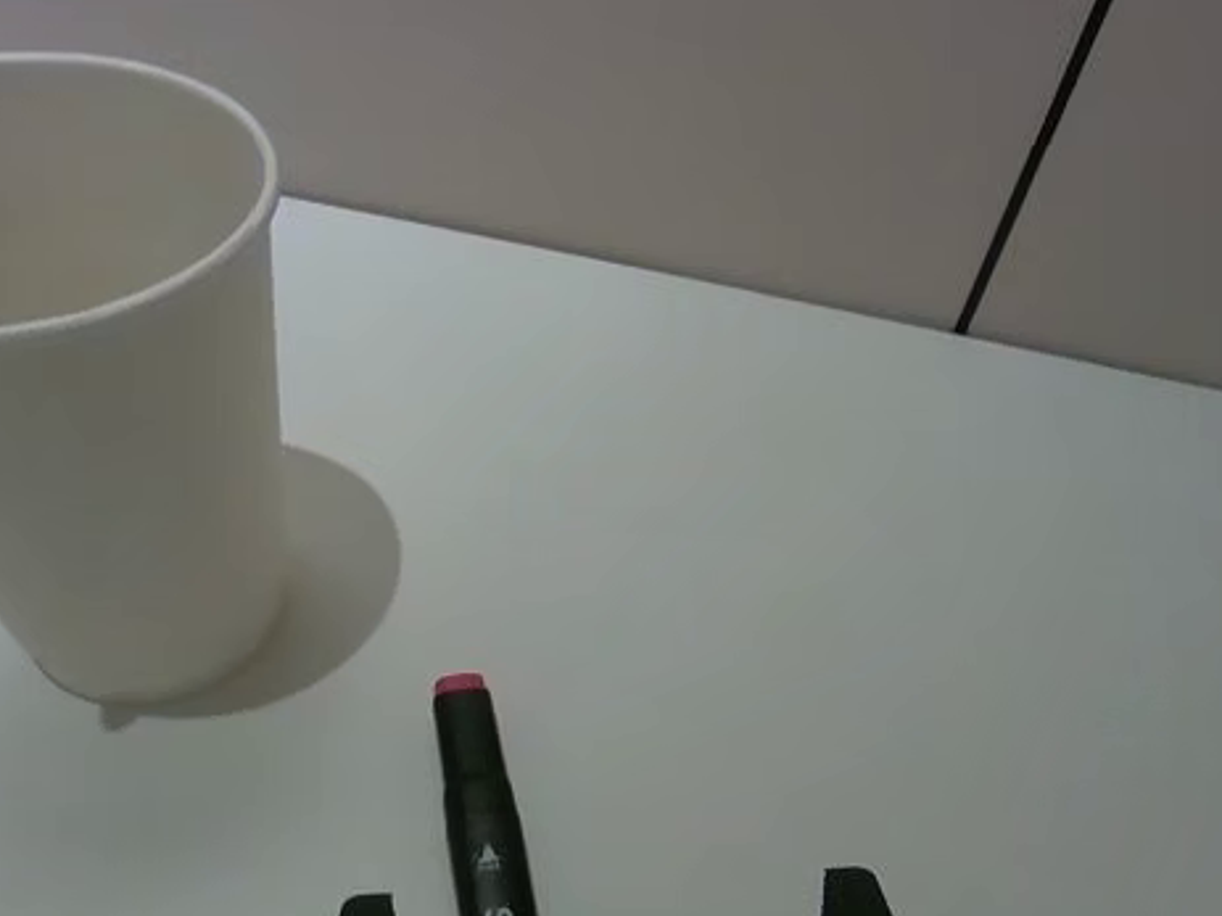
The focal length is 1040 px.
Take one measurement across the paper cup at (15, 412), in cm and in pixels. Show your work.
Real size ≈ 11.6 cm
Edges: (8, 57), (20, 640)
Size in pixels = sqrt((20 - 8)^2 + (640 - 57)^2) = 583 px
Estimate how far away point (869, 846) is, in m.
0.24
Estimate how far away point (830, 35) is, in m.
0.30
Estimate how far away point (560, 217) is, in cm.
36.4
